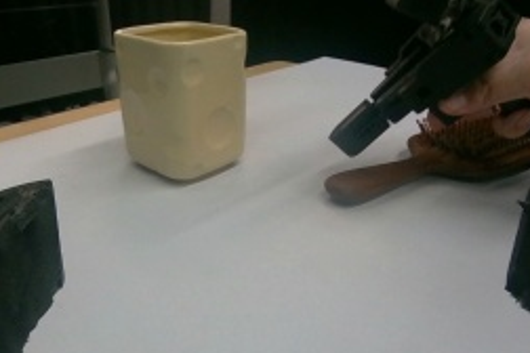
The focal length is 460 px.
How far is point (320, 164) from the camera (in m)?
0.400
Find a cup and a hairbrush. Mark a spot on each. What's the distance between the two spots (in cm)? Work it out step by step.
Cup: pixel (181, 57), depth ≈ 31.1 cm
Hairbrush: pixel (459, 152), depth ≈ 38.1 cm
Gap in the image plane ≈ 23.1 cm
Depth gap = 38.1 - 31.1 = 7.0 cm
Distance = √(gap in the image plane² + depth gap²) = √(23.1² + 7.0²) = 24.1 cm
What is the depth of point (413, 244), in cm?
29.4
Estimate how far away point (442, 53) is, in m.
0.282
